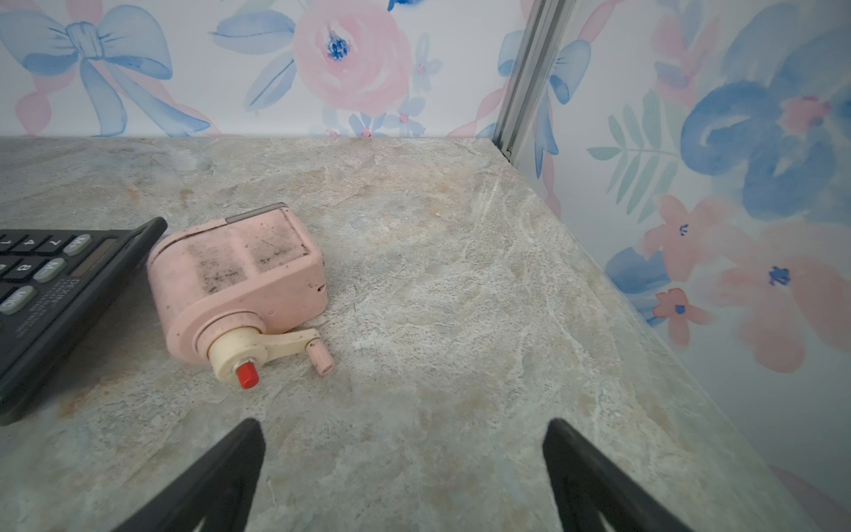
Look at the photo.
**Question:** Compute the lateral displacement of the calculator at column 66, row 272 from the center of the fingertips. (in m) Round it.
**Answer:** left by 0.21

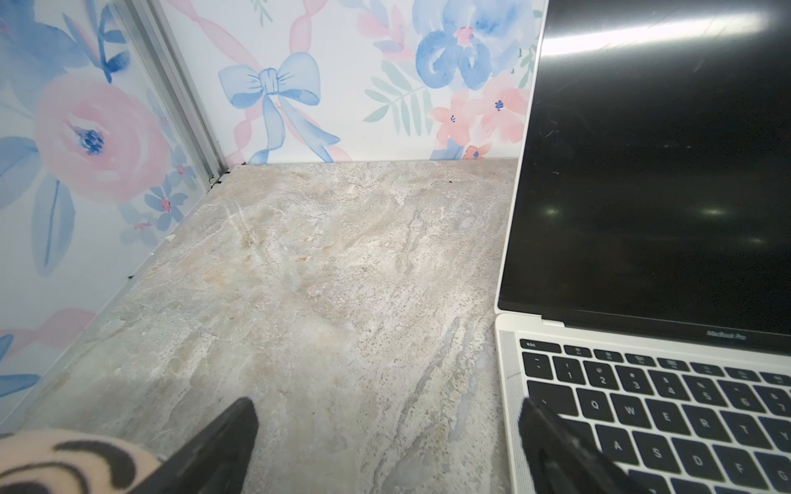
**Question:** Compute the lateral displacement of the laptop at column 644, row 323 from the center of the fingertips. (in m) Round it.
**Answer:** right by 0.18

